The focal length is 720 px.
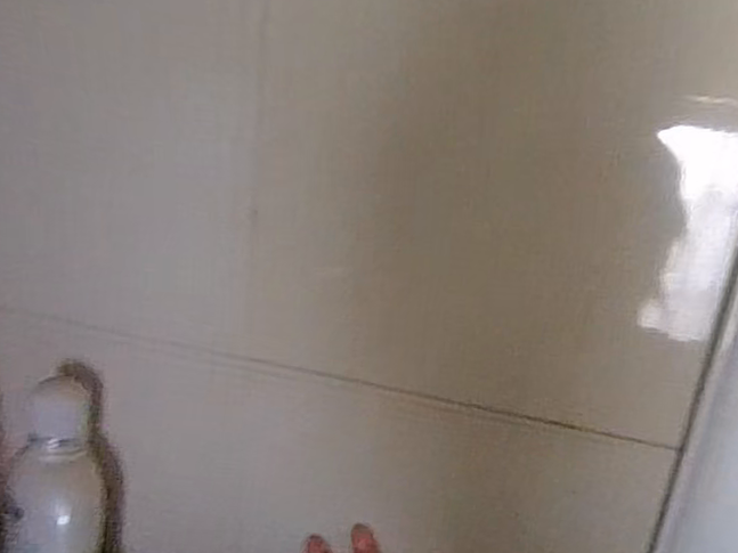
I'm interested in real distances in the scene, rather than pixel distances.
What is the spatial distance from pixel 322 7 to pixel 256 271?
0.142 m

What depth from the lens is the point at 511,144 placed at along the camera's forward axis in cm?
42.0

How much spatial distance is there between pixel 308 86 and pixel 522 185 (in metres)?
0.131

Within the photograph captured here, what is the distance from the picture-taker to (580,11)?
1.301 feet

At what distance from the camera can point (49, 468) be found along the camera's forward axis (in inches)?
16.89

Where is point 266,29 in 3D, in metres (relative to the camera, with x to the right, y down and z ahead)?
(-0.052, -0.121, 0.383)

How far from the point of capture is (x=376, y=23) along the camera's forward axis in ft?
1.305

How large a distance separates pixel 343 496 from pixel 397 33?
268 millimetres

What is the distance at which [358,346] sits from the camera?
17.06 inches

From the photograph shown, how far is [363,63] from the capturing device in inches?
15.85

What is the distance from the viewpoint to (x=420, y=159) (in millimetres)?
421

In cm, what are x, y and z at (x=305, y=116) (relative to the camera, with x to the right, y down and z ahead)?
(-3.5, -8.2, 40.3)

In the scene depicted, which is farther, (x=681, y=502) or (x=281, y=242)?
(x=281, y=242)

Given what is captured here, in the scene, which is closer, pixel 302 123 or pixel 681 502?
pixel 681 502

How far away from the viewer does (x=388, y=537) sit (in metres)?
0.434

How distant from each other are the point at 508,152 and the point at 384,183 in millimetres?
71

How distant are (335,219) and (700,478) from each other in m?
0.237

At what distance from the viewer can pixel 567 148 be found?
0.412m

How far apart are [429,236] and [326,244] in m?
0.060

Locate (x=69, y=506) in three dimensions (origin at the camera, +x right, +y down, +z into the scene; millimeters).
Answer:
(-189, 146, 433)
